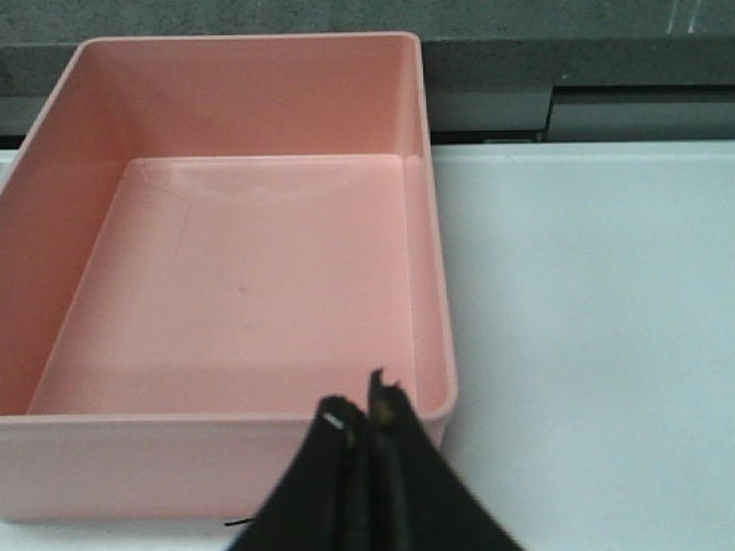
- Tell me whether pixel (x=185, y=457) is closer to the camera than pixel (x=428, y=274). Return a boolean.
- True
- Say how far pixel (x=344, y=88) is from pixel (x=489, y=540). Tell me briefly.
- Pixel (x=344, y=88) and pixel (x=489, y=540) are 19.2 in apart.
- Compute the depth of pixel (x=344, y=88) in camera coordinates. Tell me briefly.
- The picture puts pixel (x=344, y=88) at a depth of 21.0 in.
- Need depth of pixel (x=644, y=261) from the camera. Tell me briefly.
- From the lens, pixel (x=644, y=261) is about 19.3 in away.
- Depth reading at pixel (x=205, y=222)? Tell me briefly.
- The distance between the lens and pixel (x=205, y=222) is 20.5 in.
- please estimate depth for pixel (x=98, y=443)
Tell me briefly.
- The z-distance from the camera to pixel (x=98, y=443) is 11.9 in.
